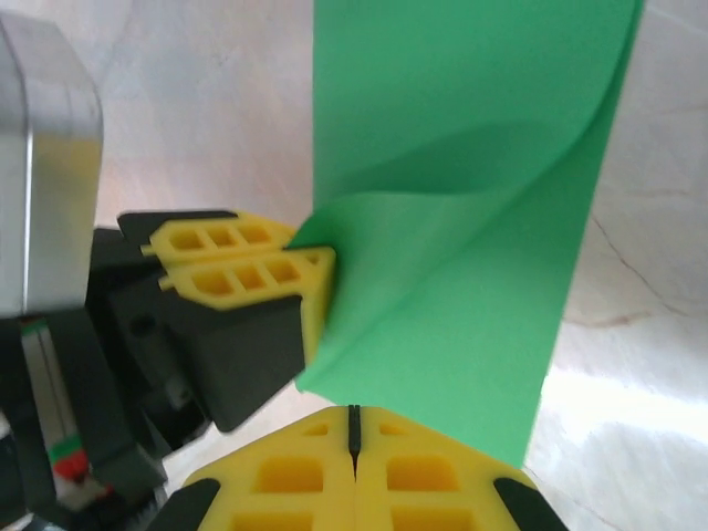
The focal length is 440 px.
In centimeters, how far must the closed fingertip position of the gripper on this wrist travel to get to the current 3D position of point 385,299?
5.9

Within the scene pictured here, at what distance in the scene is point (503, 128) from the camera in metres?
0.113

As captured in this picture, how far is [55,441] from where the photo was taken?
0.272ft

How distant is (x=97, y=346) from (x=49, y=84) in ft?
0.181

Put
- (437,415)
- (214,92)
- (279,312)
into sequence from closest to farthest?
1. (279,312)
2. (437,415)
3. (214,92)

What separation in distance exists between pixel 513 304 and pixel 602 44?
0.067 metres

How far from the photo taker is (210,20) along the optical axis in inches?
7.18

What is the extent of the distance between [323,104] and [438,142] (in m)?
0.048

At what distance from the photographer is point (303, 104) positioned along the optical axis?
0.158 metres

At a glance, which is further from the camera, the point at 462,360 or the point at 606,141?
the point at 462,360

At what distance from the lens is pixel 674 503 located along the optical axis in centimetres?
10.7

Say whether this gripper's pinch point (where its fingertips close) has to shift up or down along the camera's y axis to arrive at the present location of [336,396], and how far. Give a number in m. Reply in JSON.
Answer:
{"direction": "down", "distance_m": 0.020}

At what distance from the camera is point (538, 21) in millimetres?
102

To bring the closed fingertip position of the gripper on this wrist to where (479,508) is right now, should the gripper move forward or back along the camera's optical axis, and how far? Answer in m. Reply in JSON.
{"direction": "back", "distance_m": 0.037}

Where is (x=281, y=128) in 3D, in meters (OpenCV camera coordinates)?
(-0.026, -0.054, 0.169)

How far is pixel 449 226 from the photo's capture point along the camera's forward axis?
12.4cm

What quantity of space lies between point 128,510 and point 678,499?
0.428 feet

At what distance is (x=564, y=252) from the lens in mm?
110

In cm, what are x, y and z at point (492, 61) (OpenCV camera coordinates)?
(3.7, -5.3, 11.1)

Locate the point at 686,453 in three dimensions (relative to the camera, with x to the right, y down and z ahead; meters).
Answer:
(0.081, 0.044, 0.103)

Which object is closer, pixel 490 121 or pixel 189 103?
pixel 490 121

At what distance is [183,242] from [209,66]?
0.322ft

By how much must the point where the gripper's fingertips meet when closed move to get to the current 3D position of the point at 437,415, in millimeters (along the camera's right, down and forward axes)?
(29, 17, 58)

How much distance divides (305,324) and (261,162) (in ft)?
0.269

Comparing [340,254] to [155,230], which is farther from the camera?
[340,254]

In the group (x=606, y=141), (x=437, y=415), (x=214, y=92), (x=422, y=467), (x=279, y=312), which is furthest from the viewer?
(x=214, y=92)

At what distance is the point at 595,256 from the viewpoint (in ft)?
0.347
